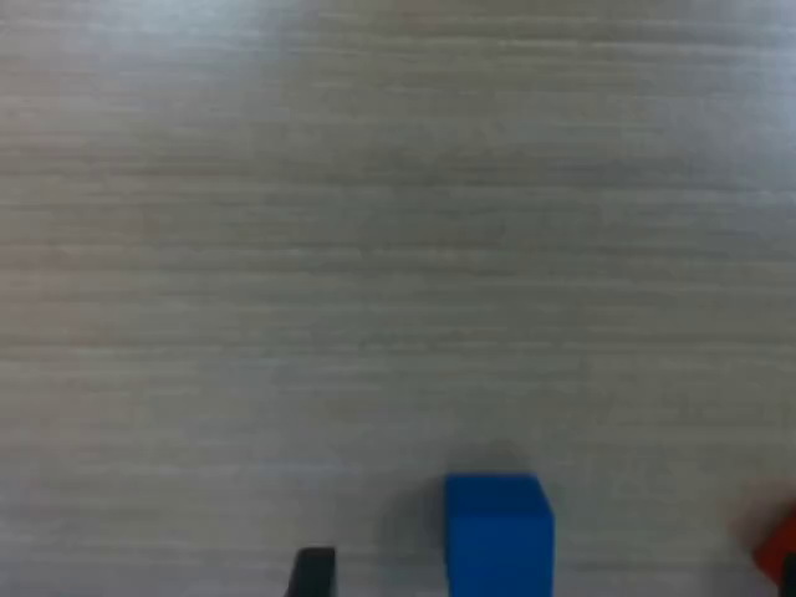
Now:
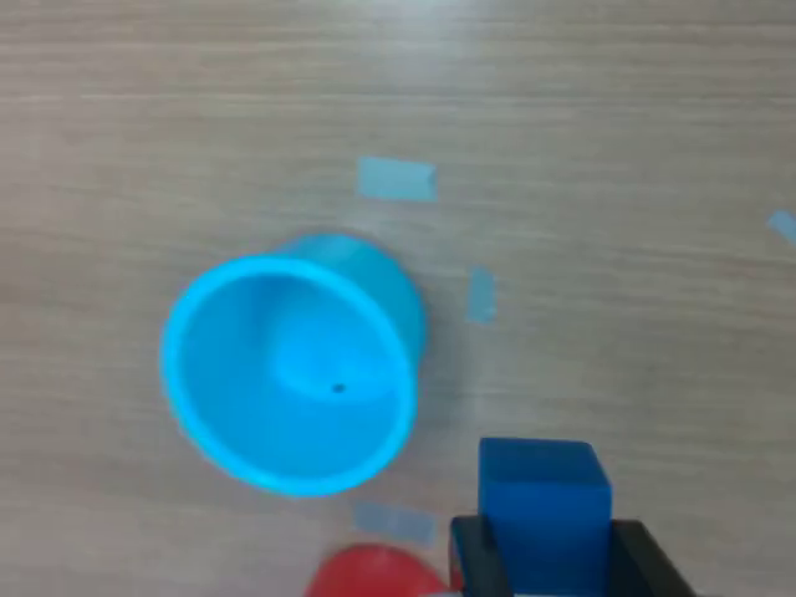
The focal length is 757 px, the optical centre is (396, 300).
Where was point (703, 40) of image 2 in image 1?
[345, 271]
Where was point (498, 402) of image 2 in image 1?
out of view
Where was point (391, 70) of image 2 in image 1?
out of view
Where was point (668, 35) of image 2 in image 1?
[299, 264]
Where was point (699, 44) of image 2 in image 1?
[341, 275]
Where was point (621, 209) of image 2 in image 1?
[268, 497]
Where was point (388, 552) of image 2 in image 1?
out of view
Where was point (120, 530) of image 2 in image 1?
out of view
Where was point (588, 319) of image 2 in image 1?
out of view
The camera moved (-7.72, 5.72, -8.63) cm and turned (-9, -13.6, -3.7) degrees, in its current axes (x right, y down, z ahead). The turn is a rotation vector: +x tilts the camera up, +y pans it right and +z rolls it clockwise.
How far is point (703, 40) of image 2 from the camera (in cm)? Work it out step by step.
In image 1: (345, 271)
Lens distortion: small
With the camera's turn undone = (345, 271) rotated by (9, 13.6, 3.7) degrees = (533, 151)
Shift in x = 533 - 703 = -170 px
Pixels from centre = 533 - 396 = 137 px
Depth = (focal length · move right - pixels from centre · move ahead) / shift = (757 · (-7.72) - 137 · (-8.63)) / (-170) = (-5844.04 - (-1182.31)) / (-170) = -4661.73 / (-170) = 27.4 cm
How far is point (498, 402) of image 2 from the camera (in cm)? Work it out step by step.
In image 1: out of view, so can't triangulate
Depth by eye ≈ 35.1 cm
